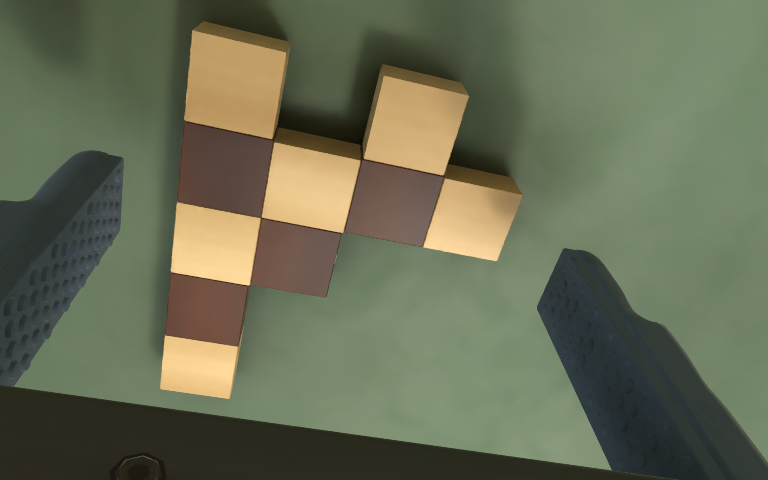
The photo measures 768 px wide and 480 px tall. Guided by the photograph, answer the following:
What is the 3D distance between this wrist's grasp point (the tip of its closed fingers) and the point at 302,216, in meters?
0.027

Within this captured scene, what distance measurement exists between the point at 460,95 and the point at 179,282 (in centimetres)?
9.9

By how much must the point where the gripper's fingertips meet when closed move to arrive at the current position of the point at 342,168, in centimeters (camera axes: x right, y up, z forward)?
(-0.3, 1.9, 1.5)

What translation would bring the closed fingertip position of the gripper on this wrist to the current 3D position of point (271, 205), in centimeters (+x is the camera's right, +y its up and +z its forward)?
(-2.3, 0.9, 1.9)

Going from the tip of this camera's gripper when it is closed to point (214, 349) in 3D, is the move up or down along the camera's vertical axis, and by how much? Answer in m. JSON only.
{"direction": "down", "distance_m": 0.036}

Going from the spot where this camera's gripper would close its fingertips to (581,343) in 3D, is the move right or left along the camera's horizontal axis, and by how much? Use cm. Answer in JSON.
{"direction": "right", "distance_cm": 5.4}

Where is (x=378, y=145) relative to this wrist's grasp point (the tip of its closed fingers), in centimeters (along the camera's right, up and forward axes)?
(0.7, 2.5, 1.2)

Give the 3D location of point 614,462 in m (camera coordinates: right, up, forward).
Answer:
(0.044, -0.043, 0.117)

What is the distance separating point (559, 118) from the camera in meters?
0.177

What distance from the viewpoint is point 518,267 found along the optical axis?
0.661 ft

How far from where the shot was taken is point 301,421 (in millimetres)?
232

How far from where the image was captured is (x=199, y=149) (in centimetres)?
16.3

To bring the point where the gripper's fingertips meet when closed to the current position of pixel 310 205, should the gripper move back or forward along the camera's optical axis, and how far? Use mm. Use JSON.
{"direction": "forward", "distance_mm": 20}

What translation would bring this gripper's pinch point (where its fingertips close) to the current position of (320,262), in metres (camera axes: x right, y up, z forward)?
(-0.010, -0.007, 0.029)

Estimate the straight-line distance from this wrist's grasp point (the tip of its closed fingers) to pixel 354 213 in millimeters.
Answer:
23

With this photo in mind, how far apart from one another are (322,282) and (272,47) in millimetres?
70

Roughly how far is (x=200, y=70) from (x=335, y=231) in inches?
2.24

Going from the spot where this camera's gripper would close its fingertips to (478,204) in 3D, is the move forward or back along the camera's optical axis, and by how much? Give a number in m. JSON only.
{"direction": "forward", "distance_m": 0.022}

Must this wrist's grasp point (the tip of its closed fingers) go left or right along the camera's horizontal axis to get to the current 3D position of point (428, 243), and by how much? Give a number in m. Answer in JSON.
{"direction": "right", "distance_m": 0.022}

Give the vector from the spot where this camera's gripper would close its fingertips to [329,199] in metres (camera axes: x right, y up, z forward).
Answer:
(-0.007, 0.011, 0.019)
